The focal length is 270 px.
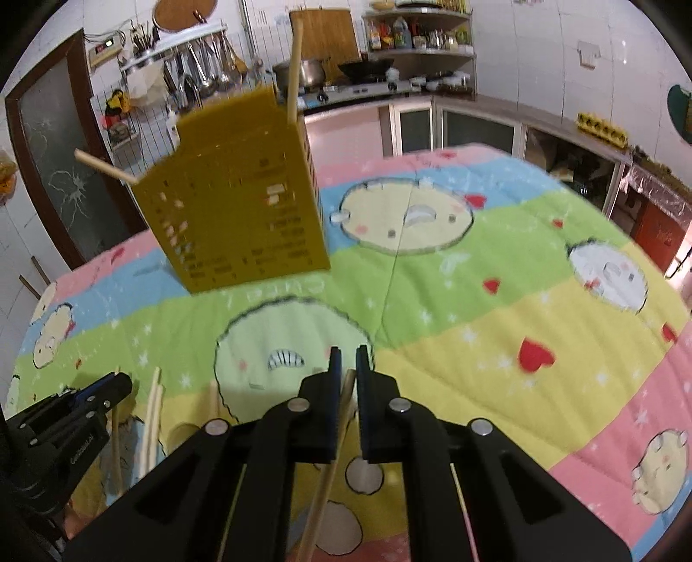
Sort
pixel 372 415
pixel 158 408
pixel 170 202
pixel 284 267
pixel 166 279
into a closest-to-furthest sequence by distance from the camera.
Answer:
pixel 372 415 → pixel 158 408 → pixel 170 202 → pixel 284 267 → pixel 166 279

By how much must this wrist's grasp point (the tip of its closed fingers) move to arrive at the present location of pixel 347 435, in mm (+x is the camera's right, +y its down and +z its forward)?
(0, 49, 3)

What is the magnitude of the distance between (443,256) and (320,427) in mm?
184

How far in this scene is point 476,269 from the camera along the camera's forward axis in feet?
0.645

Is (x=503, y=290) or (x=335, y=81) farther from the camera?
(x=335, y=81)

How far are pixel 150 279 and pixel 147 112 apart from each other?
136.0 cm

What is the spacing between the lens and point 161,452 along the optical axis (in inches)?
4.90

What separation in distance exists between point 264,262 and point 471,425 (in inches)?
8.06

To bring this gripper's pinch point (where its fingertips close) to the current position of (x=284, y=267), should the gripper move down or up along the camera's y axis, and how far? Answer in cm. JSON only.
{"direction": "up", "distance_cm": 5.1}

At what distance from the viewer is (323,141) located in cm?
108.1

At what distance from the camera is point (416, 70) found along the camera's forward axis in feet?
4.897

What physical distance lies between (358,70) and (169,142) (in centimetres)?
108.7

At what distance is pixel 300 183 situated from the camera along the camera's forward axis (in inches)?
7.20

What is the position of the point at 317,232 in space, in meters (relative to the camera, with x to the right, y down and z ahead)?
(-0.023, -0.041, 0.212)

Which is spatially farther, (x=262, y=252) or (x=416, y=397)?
(x=262, y=252)

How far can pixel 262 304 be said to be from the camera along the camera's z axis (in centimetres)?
21.2

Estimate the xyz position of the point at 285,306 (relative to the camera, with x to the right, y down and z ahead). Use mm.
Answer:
(-49, 18, 207)

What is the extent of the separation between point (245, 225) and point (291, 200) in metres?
0.044

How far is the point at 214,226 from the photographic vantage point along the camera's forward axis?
196mm

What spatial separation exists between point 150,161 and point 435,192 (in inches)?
59.89

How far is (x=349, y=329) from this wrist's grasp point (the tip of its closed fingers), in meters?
0.055

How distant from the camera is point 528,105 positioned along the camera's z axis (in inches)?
43.07

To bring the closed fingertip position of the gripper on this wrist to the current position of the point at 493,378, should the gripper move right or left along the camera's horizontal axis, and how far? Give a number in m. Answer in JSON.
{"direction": "right", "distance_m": 0.088}

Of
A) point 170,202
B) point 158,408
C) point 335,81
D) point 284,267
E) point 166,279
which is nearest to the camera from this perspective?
point 158,408

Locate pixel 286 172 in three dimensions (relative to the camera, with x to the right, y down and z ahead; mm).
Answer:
(-43, -79, 175)

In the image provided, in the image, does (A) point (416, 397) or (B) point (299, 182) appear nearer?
(A) point (416, 397)

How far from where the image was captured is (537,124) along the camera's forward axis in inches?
30.66
